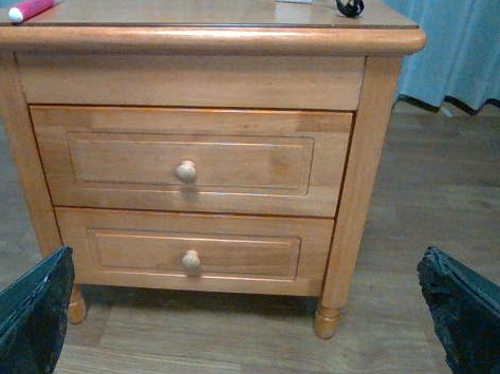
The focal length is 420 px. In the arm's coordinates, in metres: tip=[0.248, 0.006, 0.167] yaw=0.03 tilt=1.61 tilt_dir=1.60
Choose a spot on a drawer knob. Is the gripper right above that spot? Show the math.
Drawer knob: pixel (186, 172)
Where the gripper would land: below the image
Error right in the image ~ -0.035 m
Error up in the image ~ 0.361 m
Image right, in the arm's axes = (cos(yaw), sin(yaw)) = (cos(0.03), sin(0.03)) = (1.000, 0.030)
Image up, in the arm's axes = (-sin(yaw), cos(yaw)) = (-0.030, 1.000)
Move = error right * image right + error up * image up = -0.035 * (1.000, 0.030) + 0.361 * (-0.030, 1.000) = (-0.046, 0.360) m
Goal = tip + move = (0.248, 0.006) + (-0.046, 0.360) = (0.202, 0.366) m
Length of the move = sqrt((-0.046)**2 + 0.360**2) = 0.363 m
Lined up (within 0.02 m)? 0.363 >= 0.02, so no
